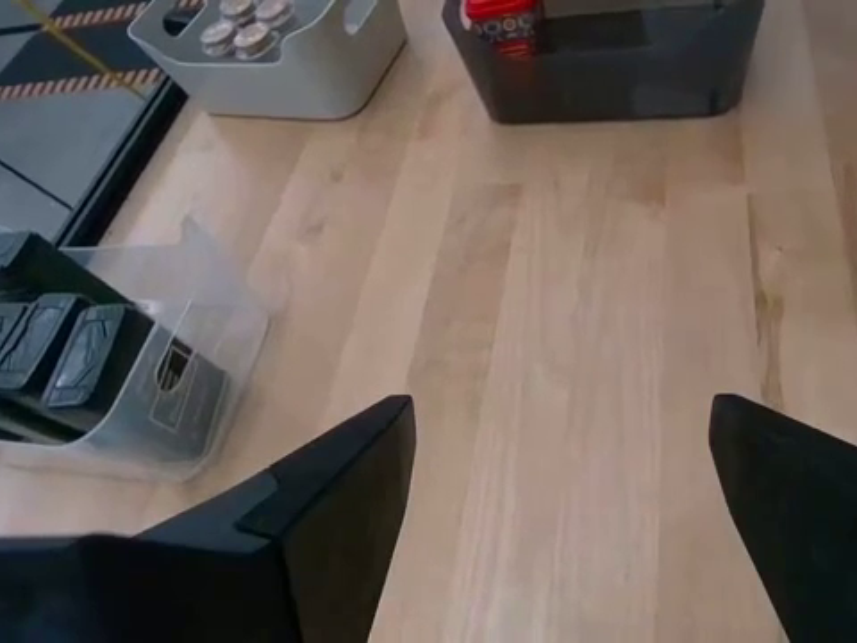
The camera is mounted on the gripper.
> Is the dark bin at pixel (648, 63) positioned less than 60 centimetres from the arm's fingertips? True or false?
true
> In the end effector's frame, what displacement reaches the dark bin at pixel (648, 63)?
right 8.0 centimetres, then up 8.8 centimetres, then forward 30.1 centimetres
